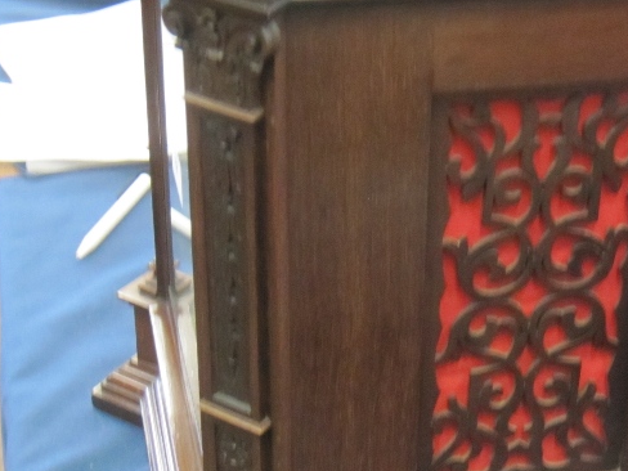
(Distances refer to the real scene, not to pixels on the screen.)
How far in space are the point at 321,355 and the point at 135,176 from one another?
0.78 metres

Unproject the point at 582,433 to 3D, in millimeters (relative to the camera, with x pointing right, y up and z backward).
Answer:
(164, -121, -726)

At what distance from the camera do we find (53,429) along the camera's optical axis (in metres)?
1.04

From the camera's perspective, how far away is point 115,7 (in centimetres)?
167

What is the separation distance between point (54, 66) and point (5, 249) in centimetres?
33

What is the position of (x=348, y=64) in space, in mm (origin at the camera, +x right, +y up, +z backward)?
(16, 81, -581)

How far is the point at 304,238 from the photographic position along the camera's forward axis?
2.03 feet

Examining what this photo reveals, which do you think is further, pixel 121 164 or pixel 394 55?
pixel 121 164

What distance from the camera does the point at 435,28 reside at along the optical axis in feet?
1.91

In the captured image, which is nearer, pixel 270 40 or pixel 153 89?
pixel 270 40

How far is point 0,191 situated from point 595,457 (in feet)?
2.75

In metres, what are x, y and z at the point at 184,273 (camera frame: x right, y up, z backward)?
(-0.11, -0.03, -1.05)

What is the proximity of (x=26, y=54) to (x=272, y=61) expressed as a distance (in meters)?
1.06

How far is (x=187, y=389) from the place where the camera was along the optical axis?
0.93 meters

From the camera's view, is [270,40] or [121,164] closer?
[270,40]

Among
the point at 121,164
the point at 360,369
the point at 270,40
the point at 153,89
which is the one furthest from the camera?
the point at 121,164

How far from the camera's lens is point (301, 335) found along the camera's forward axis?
643 mm

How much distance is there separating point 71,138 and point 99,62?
0.17 meters

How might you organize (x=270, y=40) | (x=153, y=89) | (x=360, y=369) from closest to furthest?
(x=270, y=40) → (x=360, y=369) → (x=153, y=89)

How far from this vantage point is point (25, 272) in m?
1.24

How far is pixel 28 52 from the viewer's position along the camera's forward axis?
1.57 m

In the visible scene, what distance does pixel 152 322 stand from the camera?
3.30 feet

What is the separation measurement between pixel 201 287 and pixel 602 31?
247mm
